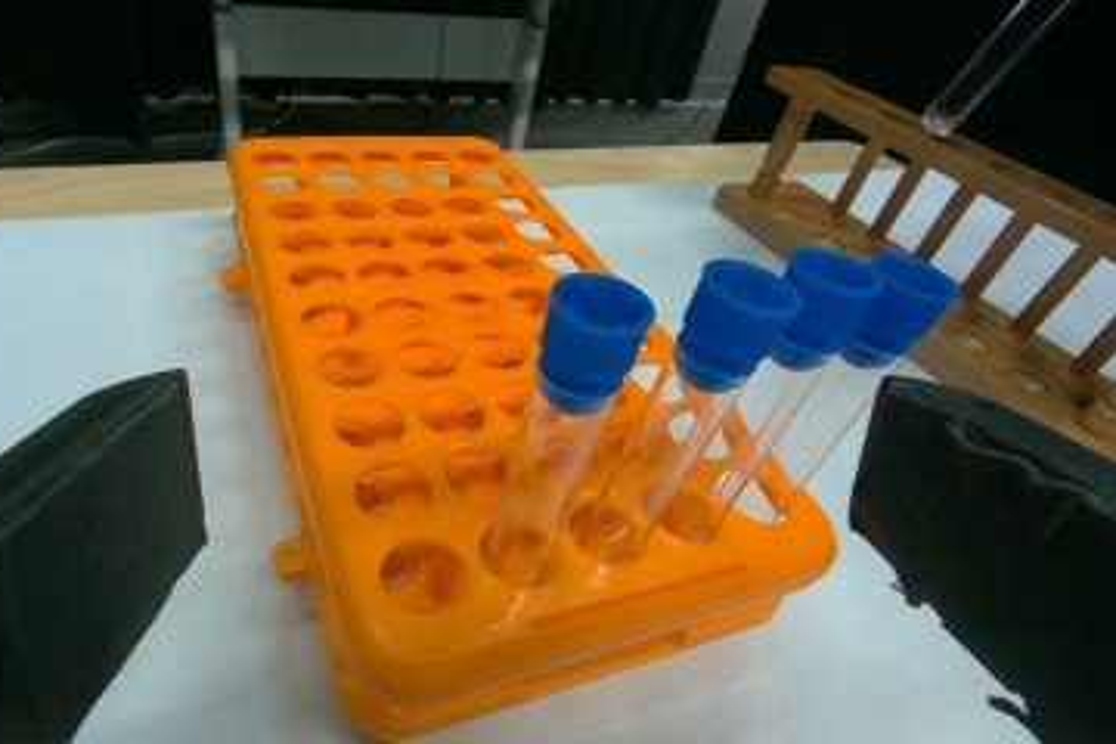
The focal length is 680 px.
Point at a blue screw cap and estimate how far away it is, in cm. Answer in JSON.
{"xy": [832, 280], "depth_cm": 11.9}
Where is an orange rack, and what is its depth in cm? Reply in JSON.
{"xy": [410, 246], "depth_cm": 24.1}
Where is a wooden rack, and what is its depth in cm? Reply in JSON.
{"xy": [984, 351], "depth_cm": 31.2}
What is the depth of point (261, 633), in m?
0.177
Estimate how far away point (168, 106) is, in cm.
193.7
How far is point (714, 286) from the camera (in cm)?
10.9
